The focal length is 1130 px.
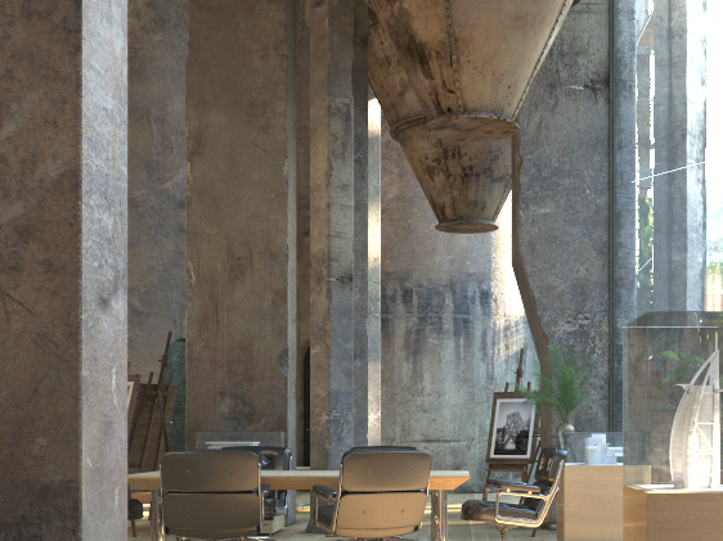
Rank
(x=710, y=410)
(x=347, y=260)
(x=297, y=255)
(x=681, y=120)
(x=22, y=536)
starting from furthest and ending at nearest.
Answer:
(x=710, y=410) > (x=681, y=120) > (x=297, y=255) > (x=347, y=260) > (x=22, y=536)

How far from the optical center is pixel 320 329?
447 inches

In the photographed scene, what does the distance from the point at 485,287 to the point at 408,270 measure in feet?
4.35

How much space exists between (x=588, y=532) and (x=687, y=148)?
19.4m

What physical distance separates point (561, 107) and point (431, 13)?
263 centimetres

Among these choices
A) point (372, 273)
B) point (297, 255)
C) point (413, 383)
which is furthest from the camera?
point (297, 255)

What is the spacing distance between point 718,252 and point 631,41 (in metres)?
10.3

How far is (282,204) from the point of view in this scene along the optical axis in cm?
1241

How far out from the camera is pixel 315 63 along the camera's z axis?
465 inches

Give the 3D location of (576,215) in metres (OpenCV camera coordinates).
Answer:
(2.21, -0.56, 11.62)

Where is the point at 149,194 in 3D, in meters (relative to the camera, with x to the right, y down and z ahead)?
(-3.50, -1.22, 19.59)

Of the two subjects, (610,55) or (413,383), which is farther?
(413,383)

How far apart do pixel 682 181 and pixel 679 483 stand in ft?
34.7

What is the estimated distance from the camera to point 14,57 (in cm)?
546

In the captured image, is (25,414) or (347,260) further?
(347,260)

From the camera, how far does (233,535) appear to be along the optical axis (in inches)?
289

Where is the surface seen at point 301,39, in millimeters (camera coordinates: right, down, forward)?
(-990, -3911, 20322)

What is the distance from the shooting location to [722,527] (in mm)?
4878

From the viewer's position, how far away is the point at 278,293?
40.3 ft

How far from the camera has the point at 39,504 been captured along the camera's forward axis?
16.9ft

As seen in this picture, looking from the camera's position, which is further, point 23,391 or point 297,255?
point 297,255

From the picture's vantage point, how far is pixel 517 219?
11.7m

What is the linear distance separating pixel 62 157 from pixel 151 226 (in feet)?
47.0
